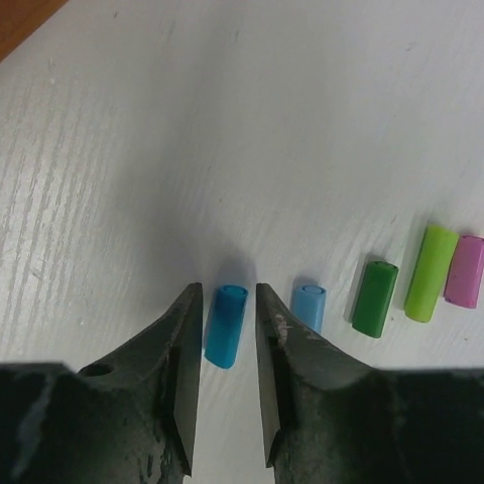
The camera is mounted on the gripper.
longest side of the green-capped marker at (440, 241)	4.1 centimetres.
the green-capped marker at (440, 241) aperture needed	1.3 centimetres.
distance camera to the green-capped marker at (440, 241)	16.0 centimetres.
